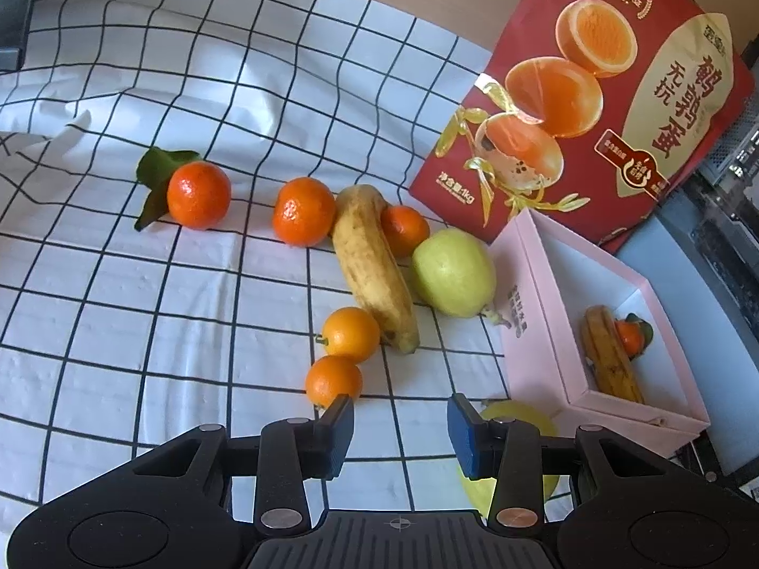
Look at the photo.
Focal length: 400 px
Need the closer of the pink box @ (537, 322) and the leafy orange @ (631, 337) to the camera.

The pink box

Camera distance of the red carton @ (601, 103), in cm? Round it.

29 cm

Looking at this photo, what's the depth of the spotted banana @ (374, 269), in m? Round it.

0.25 m

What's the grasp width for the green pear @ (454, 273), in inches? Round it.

2 in

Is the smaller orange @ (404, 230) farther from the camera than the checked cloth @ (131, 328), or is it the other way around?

The smaller orange

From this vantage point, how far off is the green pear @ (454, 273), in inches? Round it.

11 in

